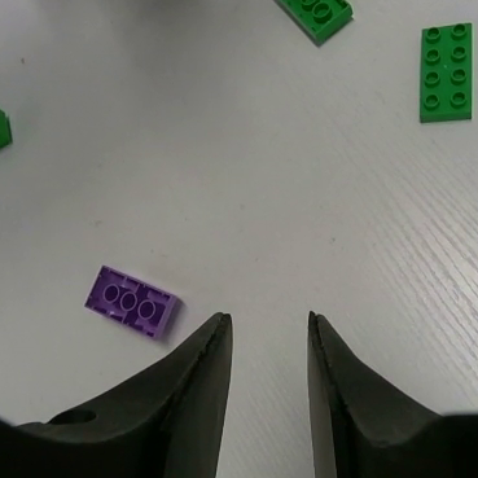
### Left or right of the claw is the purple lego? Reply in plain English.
The answer is left.

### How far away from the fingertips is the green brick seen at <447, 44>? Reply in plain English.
Approximately 26.0 cm.

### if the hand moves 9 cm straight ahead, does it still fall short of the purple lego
Yes.

